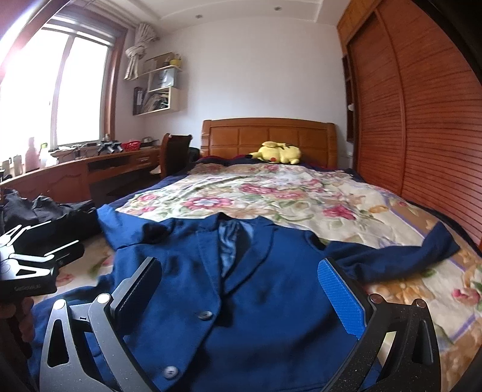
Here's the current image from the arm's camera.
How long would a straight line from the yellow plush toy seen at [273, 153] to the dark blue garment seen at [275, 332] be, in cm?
Roughly 156.1 cm.
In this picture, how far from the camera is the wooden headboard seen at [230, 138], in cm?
Roughly 183.4 cm.
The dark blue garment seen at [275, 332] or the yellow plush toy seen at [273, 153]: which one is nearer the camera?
The dark blue garment.
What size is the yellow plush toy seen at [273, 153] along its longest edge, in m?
Roughly 0.382 m.
